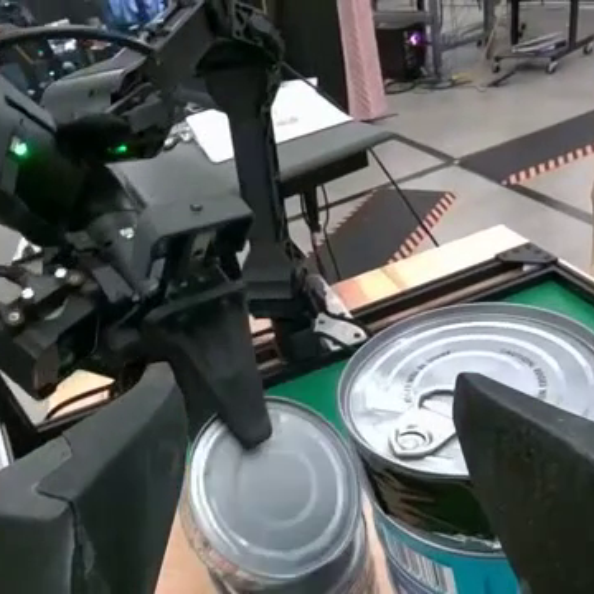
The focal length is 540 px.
Pushing the blue-labelled tin at column 439, row 563 to the on-edge tin at column 271, row 500 moves it, in depth from the camera, farther
the way the blue-labelled tin at column 439, row 563 has to move sideways to be horizontally centred in the shot: left.
Horizontal move in the image needed to bring the on-edge tin at column 271, row 500 to the blue-labelled tin at column 439, row 563: right.
